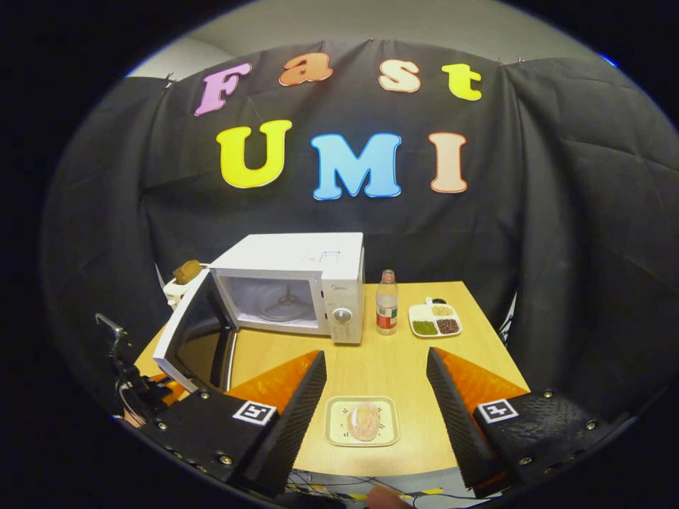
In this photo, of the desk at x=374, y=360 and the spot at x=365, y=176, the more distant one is the spot at x=365, y=176.
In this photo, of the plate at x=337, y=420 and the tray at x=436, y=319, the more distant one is the tray.
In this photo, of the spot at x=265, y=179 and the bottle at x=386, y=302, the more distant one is the spot at x=265, y=179.
